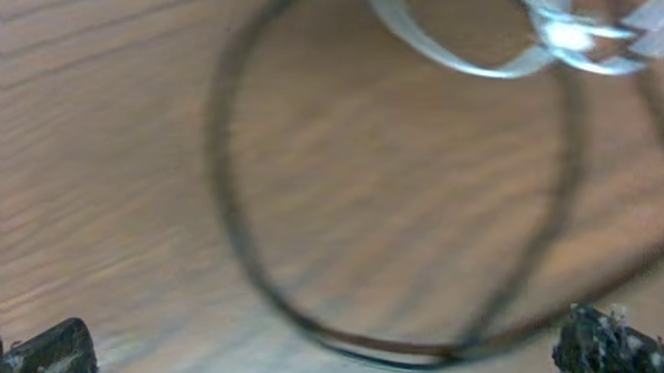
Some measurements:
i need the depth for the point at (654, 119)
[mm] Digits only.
237
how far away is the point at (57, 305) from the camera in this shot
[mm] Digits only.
238
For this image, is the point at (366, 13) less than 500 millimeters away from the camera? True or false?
True
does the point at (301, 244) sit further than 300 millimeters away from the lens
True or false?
False
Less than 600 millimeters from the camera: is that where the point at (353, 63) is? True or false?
True
